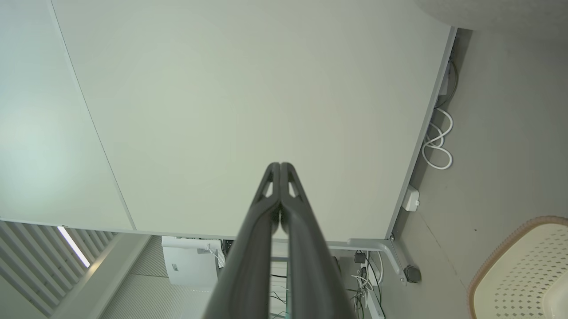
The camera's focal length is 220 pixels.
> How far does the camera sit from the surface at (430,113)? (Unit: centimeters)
Approx. 69.4 cm
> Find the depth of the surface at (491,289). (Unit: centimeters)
Approx. 38.8 cm
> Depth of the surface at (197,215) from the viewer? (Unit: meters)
Approx. 0.946 m
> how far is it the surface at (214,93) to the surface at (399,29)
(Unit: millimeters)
Approx. 567 mm
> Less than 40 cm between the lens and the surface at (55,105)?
Nope
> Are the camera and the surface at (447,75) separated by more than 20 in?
Yep
